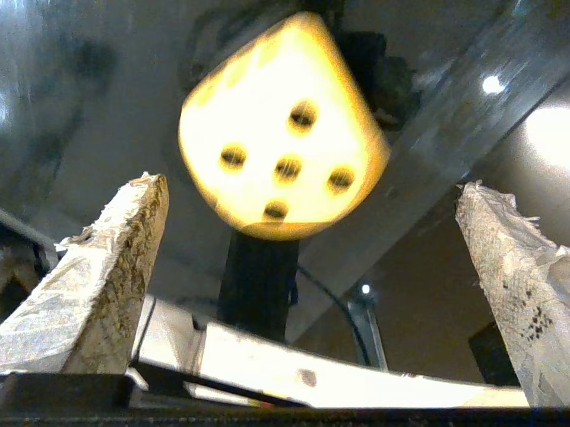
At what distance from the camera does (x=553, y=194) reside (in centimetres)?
17.8

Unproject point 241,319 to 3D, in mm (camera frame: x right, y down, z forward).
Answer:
(-25, 62, 222)

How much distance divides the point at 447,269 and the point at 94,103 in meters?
0.184

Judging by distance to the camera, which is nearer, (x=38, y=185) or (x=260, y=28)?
(x=260, y=28)

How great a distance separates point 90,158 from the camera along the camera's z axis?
164 mm

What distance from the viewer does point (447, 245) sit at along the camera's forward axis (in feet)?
0.635

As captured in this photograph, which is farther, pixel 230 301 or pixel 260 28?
pixel 230 301

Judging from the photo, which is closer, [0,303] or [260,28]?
[260,28]

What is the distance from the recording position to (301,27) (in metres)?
0.132

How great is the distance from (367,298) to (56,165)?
169 millimetres

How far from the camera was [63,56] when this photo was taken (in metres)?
0.132

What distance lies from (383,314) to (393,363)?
0.051 meters

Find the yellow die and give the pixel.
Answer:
[279, 127]

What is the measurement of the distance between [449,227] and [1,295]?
41.2 cm

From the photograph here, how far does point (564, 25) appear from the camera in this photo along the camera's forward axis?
13.8cm

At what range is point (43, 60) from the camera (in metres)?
0.132

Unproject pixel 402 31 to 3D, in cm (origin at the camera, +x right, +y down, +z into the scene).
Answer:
(4.3, -6.6, 13.8)

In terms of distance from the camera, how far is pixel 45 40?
0.128 m
